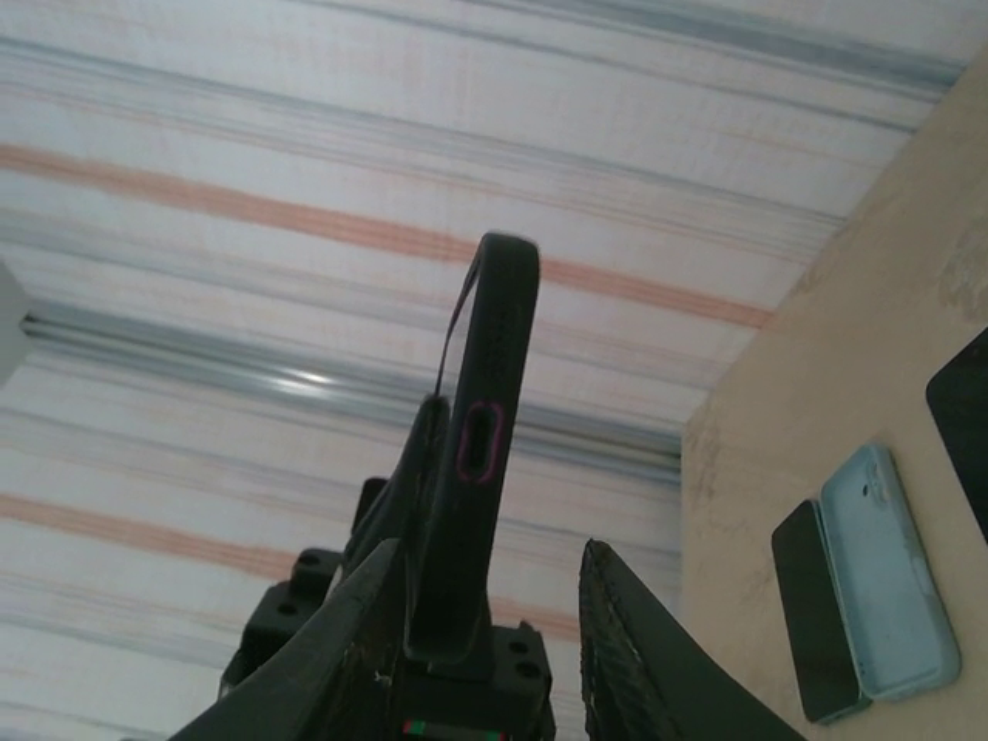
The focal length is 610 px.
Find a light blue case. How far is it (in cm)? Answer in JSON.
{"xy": [903, 647], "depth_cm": 35.3}
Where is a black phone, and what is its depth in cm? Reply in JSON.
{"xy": [482, 369], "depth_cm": 10.0}
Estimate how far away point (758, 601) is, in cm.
53.6
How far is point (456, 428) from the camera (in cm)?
9.9
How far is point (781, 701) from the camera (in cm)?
46.8
